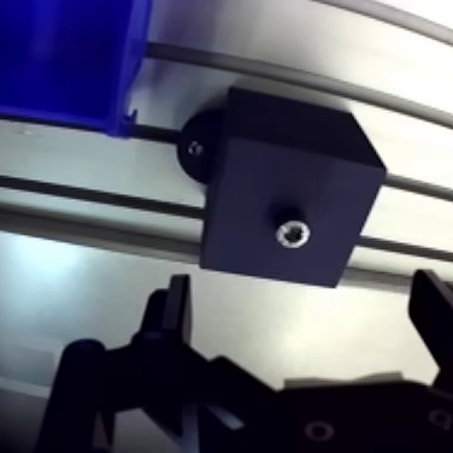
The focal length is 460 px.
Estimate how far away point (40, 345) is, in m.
0.362
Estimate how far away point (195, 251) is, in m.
0.311
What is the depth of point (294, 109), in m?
0.237
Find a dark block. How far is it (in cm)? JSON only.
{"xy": [249, 157], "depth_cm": 19.9}
